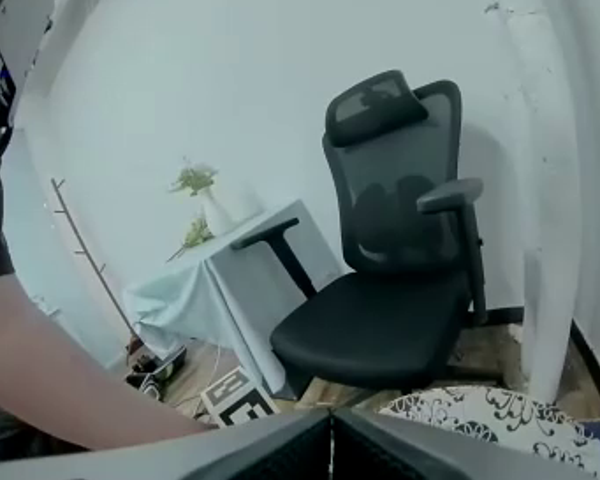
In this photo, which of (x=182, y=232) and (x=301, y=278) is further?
(x=182, y=232)

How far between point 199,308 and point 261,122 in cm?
84.8

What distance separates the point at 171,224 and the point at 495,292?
185.5cm

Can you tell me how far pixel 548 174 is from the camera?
386 millimetres

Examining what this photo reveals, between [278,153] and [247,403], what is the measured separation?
1.089 metres

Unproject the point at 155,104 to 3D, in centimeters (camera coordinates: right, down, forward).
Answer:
(-83.6, -80.0, 141.7)

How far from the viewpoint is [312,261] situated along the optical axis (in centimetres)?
113.1

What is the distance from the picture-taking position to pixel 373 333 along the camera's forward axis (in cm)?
59.9

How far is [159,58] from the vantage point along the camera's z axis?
1.309 m

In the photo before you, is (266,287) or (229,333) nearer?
(229,333)

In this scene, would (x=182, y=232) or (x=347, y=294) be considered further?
(x=182, y=232)

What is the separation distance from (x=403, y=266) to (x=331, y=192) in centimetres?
45.9

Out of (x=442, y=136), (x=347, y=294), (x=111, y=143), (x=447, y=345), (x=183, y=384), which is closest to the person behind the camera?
(x=447, y=345)

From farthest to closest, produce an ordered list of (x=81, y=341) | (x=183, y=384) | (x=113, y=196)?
(x=81, y=341)
(x=113, y=196)
(x=183, y=384)

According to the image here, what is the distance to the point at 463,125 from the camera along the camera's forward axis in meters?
0.827

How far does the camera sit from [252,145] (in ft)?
4.039

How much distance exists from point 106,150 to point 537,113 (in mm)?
2388

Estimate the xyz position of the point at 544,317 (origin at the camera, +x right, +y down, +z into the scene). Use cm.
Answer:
(59.7, 17.0, 47.4)

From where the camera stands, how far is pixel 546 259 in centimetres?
44.9

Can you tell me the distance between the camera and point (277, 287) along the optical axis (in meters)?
0.858

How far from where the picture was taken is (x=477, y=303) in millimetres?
524

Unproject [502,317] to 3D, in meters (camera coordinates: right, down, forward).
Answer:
(0.870, 0.310, 0.918)

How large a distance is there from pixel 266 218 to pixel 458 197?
29.24 inches
